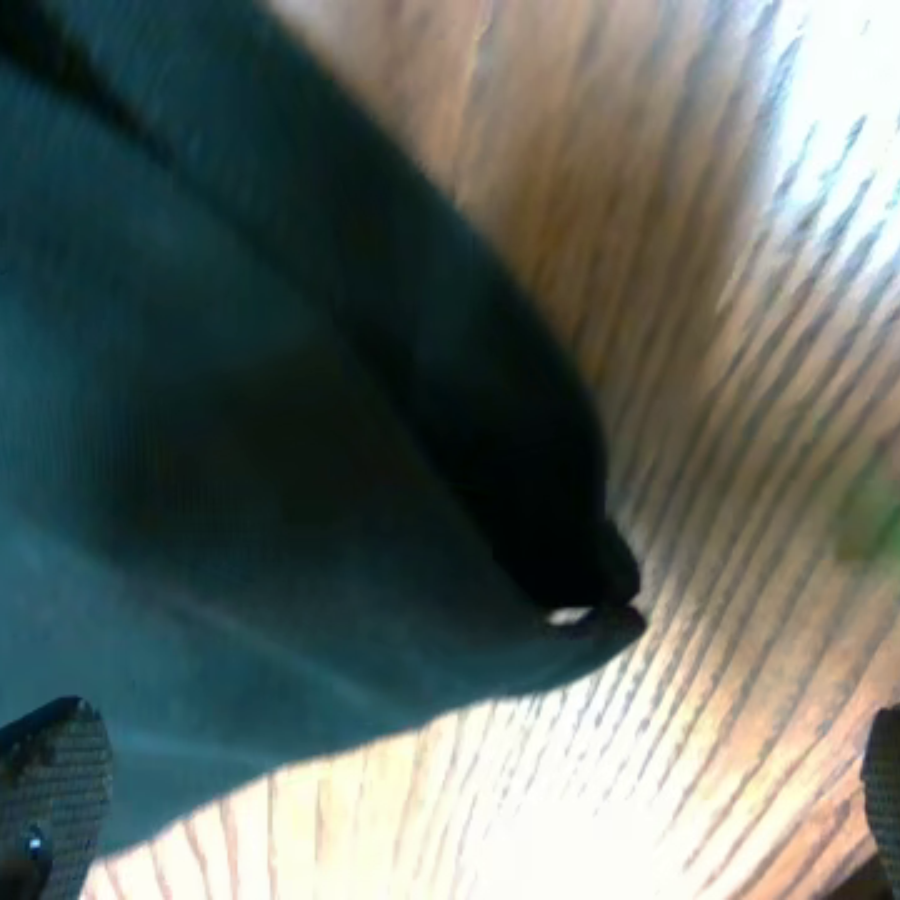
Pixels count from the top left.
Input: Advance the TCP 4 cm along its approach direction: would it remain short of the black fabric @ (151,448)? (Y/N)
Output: N
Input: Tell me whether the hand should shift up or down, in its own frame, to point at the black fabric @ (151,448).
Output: up
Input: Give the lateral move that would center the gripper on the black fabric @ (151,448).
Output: left: 4.3 cm
